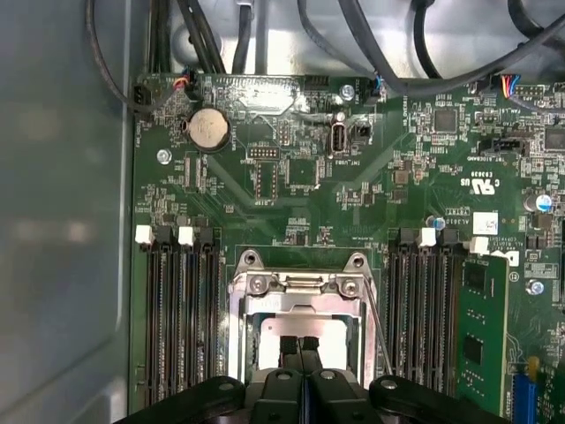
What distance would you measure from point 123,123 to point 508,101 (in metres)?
0.199

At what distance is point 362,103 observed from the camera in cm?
18.2

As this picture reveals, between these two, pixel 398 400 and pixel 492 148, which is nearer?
pixel 398 400

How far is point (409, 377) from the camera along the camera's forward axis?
18.0cm

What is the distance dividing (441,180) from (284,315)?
107mm

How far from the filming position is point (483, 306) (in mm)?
158

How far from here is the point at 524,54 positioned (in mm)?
167

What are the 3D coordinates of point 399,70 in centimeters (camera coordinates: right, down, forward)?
(6.7, -8.2, 19.5)

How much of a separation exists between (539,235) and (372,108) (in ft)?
0.360

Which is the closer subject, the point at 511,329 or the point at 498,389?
the point at 498,389

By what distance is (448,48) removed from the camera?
195 millimetres

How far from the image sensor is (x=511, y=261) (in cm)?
18.1

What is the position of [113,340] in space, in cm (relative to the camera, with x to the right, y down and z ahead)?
(-8.2, 6.1, 17.1)

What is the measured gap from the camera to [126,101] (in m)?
0.159

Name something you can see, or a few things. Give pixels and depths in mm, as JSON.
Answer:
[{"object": "green motherboard", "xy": [290, 176], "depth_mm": 182}, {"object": "green expansion card", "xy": [485, 335], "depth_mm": 156}, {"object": "coin cell battery", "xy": [208, 129], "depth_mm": 176}, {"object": "cpu cover", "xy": [237, 321], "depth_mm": 180}]

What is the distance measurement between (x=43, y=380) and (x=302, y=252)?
0.389 ft

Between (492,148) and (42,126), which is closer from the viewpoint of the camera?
(42,126)

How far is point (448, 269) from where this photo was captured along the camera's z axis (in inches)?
6.94
